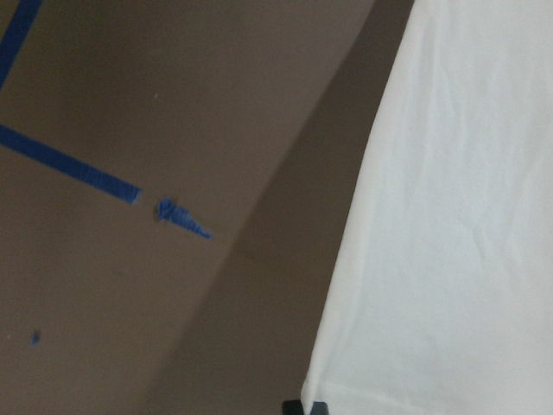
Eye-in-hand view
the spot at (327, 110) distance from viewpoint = 23 centimeters
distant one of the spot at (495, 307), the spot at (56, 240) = the spot at (495, 307)
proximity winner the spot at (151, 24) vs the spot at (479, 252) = the spot at (151, 24)
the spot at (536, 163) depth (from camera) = 26 centimeters
